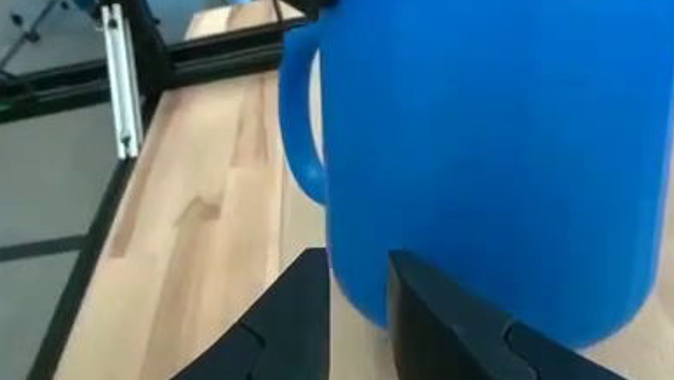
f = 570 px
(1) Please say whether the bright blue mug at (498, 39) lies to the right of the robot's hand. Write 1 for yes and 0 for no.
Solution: 1
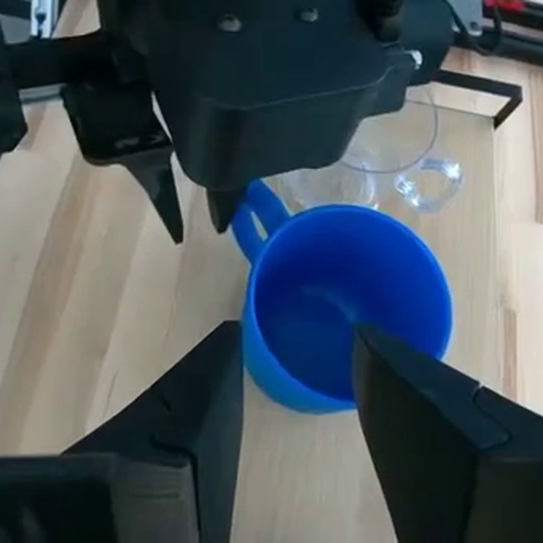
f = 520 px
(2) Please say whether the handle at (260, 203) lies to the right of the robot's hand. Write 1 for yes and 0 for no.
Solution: 0
